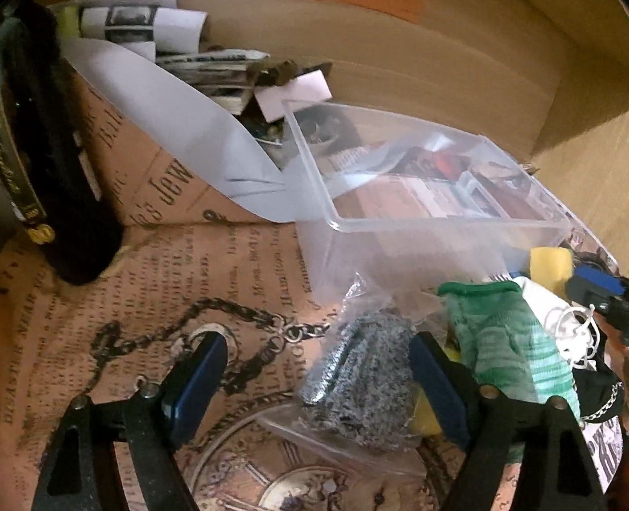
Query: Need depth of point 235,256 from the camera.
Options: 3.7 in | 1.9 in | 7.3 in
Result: 7.3 in
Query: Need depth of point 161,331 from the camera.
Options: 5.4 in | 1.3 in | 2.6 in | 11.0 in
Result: 5.4 in
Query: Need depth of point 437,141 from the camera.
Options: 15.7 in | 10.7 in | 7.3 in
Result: 10.7 in
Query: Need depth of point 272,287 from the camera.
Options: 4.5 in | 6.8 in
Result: 6.8 in
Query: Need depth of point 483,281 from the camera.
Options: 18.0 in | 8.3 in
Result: 8.3 in
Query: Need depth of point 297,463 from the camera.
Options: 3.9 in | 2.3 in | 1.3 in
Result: 3.9 in
